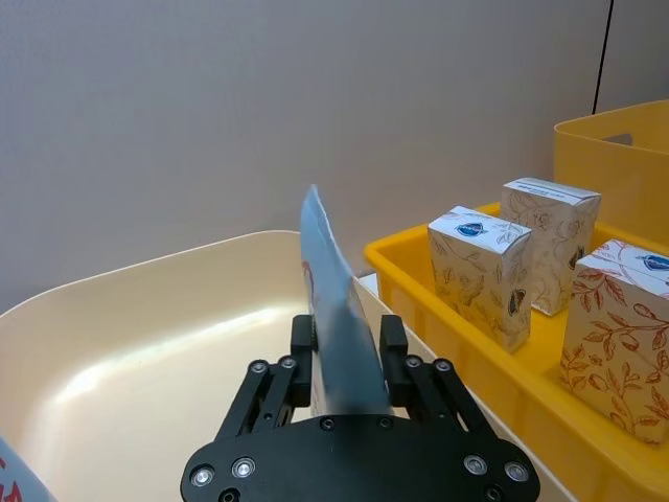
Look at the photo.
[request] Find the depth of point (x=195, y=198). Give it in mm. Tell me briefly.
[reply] Depth: 338 mm.
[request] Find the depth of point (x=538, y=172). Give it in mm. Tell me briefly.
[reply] Depth: 484 mm.
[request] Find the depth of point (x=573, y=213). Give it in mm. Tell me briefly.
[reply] Depth: 293 mm.
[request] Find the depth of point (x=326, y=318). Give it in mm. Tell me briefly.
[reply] Depth: 162 mm.
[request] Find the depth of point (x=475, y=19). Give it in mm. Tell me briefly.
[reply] Depth: 372 mm.
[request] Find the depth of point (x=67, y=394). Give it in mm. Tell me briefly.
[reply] Depth: 316 mm.
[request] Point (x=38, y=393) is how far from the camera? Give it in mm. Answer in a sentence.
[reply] The depth is 302 mm.
